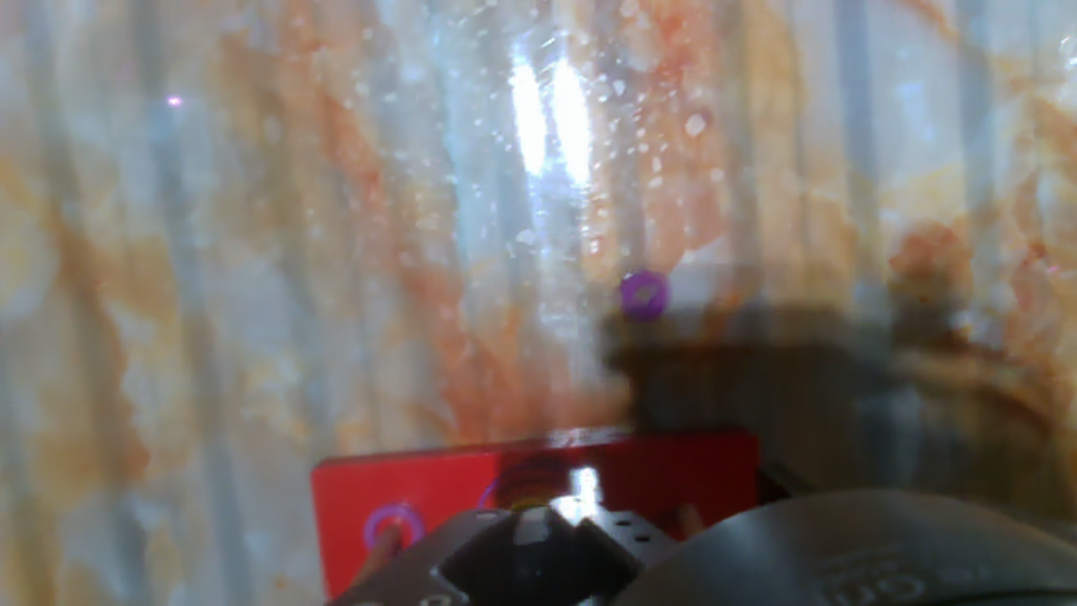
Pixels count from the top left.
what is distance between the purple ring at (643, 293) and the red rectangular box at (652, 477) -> Around 0.073 metres, point to point.
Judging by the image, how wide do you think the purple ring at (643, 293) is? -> My estimate is 0.018 metres.
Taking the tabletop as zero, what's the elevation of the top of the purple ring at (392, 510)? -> It reaches 0.015 metres.
